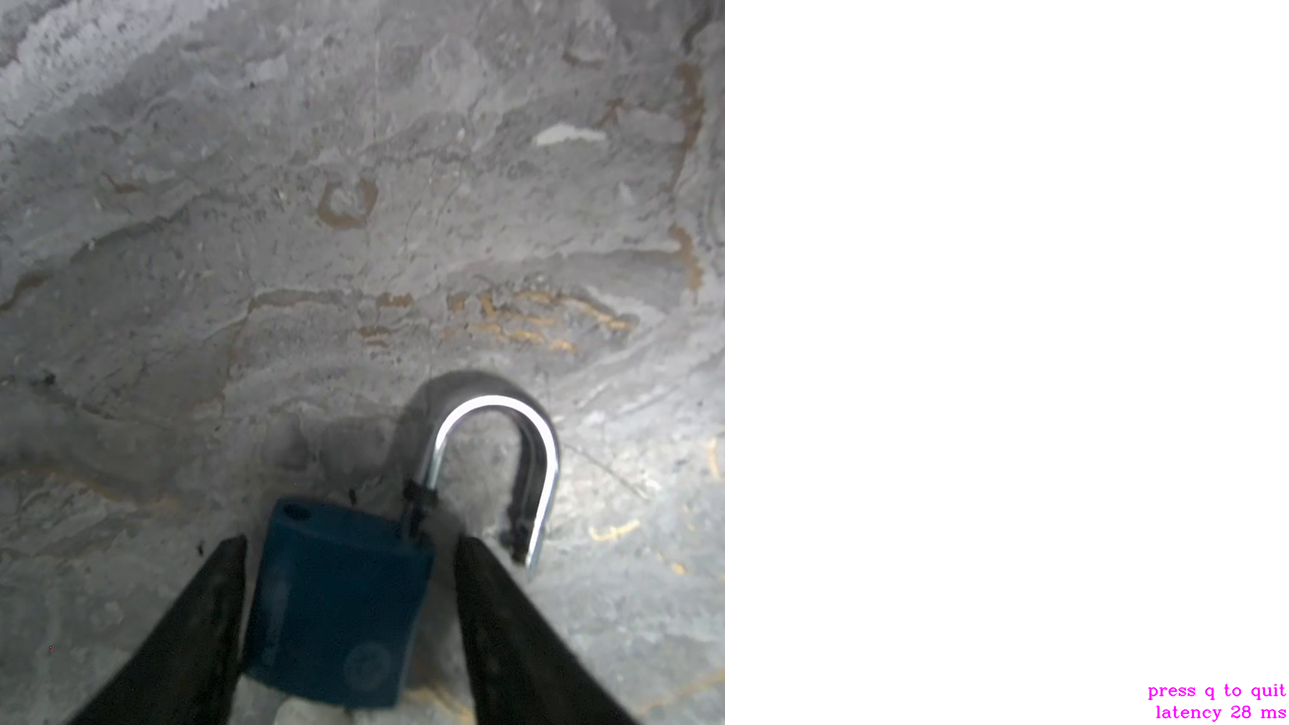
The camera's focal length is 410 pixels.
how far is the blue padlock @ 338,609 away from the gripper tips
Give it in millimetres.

12

